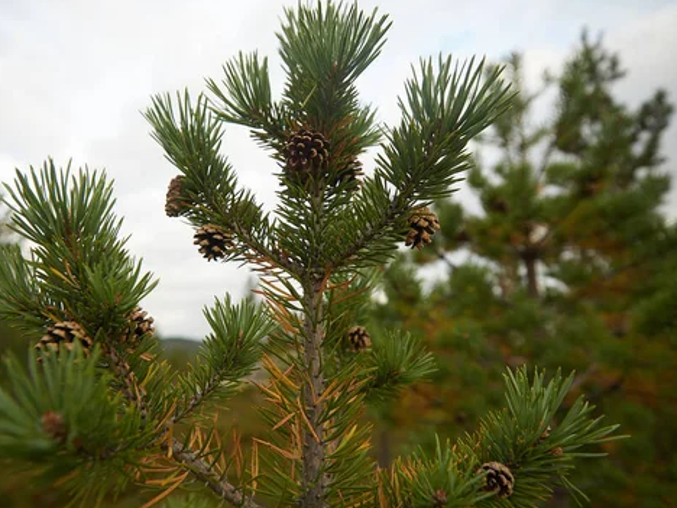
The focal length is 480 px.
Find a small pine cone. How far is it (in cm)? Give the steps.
Location: (64, 337)
Endpoints: (35, 345), (90, 337)
Size in the image = sqrt((90 - 35)^2 + (345 - 337)^2) = 56 px
True size: about 3.9 cm
Distance from the camera = focal length * true size / size in the image = 480 * 3.9 / 56 = 33.4 cm
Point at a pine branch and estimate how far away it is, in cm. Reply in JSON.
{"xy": [226, 489], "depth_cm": 39.4}
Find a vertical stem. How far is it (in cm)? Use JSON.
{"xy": [314, 410], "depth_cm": 44.9}
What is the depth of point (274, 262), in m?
0.462
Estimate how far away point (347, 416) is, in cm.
46.3
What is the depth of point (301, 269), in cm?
46.6
